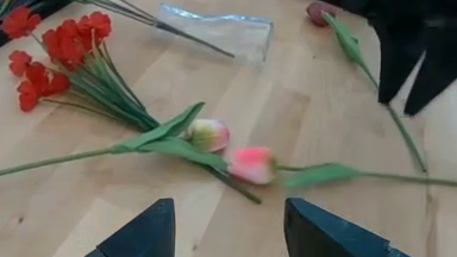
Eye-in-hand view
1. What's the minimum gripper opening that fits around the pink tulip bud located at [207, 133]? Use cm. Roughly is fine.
3 centimetres
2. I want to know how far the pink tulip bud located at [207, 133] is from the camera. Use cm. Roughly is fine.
36 centimetres
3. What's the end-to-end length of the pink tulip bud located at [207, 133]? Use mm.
43 millimetres
